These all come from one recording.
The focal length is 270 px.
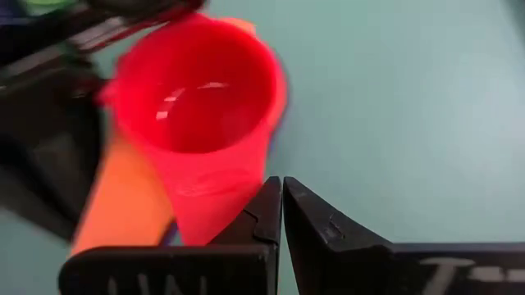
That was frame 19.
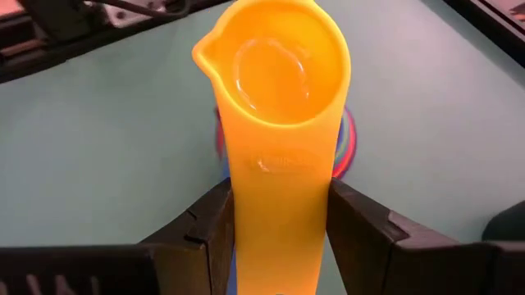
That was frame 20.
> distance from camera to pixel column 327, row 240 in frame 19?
5.9 centimetres
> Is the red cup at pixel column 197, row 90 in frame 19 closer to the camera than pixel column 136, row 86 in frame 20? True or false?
true
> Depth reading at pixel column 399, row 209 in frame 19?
15.4 centimetres
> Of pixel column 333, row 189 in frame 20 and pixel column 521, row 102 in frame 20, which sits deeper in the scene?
pixel column 521, row 102 in frame 20
